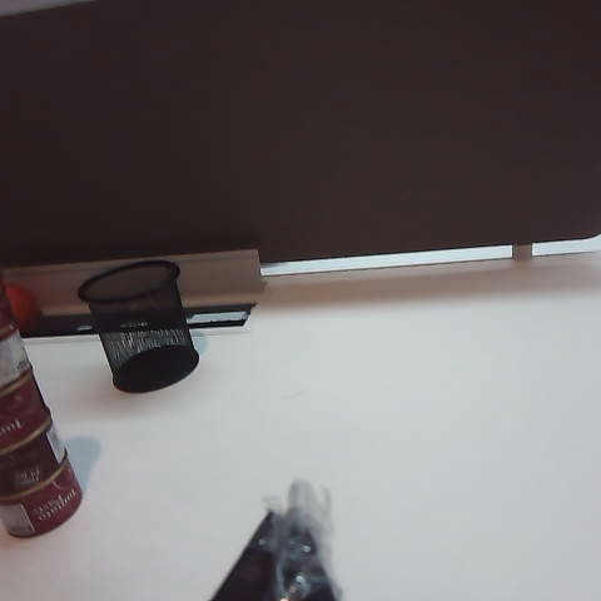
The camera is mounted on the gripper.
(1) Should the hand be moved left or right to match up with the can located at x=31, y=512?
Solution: Left
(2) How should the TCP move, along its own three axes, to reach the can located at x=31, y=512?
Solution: Left by 20.0 centimetres; down by 24.1 centimetres; forward by 18.6 centimetres
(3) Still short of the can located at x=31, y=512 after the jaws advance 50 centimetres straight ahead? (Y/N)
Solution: N
